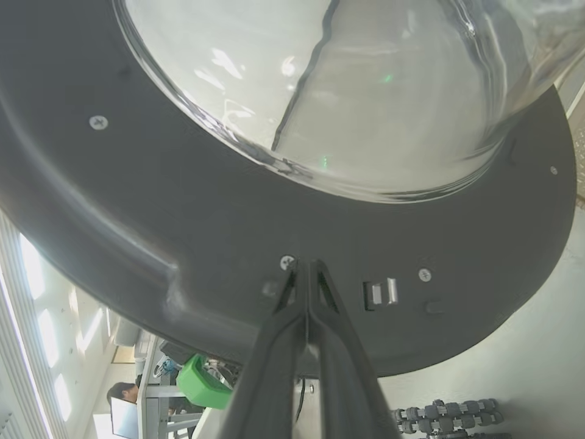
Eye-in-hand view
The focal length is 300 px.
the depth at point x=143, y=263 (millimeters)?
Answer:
roughly 102 mm
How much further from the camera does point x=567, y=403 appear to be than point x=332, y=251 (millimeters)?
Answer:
roughly 261 mm
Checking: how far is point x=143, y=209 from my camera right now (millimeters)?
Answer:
roughly 108 mm
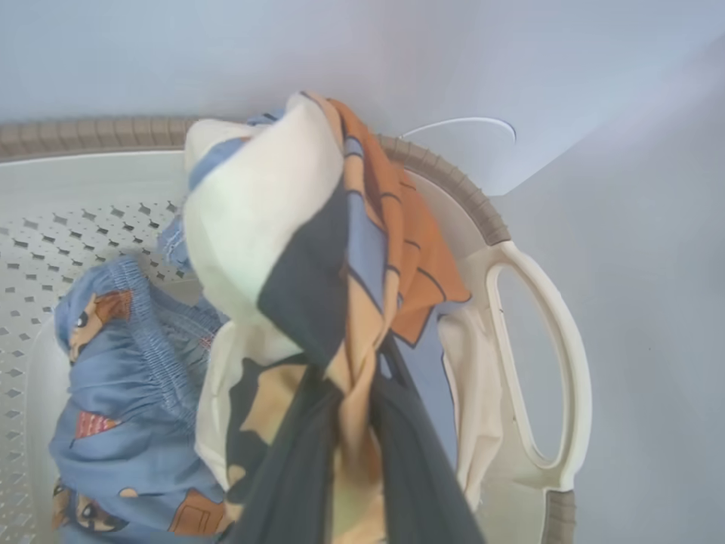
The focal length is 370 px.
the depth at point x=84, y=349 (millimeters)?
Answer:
roughly 178 mm
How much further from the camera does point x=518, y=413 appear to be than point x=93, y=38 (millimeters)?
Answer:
roughly 52 mm
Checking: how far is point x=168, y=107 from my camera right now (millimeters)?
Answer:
roughly 144 mm
